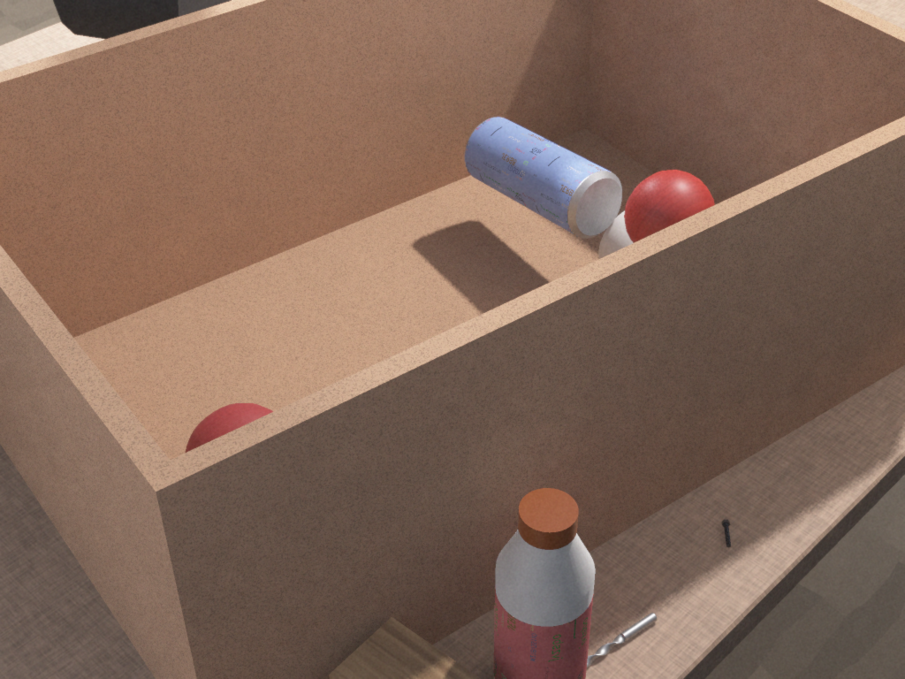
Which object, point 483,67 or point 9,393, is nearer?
point 9,393

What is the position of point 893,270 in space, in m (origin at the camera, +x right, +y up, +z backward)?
(0.292, 0.045, -0.886)

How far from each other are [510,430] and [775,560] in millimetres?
225

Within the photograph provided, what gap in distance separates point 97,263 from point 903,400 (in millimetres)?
588

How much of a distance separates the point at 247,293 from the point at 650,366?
38.8 cm

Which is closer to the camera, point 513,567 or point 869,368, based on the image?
point 513,567

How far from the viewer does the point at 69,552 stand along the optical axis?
2.774 feet

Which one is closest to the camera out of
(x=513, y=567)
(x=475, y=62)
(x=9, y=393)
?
(x=513, y=567)

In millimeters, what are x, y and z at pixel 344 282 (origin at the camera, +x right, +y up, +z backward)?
(-85, 45, -1051)

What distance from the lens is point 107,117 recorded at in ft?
3.02

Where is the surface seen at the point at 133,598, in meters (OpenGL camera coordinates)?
(-0.175, -0.142, -0.731)

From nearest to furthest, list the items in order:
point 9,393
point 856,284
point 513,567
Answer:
point 513,567 < point 9,393 < point 856,284

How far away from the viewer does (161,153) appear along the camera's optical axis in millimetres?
962

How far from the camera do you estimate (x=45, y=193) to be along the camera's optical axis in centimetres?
92.2

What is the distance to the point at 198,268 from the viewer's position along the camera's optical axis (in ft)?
3.41

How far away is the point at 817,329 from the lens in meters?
0.87

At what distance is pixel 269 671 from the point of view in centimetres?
70.4

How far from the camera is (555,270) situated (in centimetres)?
106.0

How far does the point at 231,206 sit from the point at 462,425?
40.4cm

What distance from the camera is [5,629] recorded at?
800 millimetres

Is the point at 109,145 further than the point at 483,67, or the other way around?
the point at 483,67

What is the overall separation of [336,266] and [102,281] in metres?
0.18

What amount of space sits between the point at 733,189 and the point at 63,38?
0.71 meters
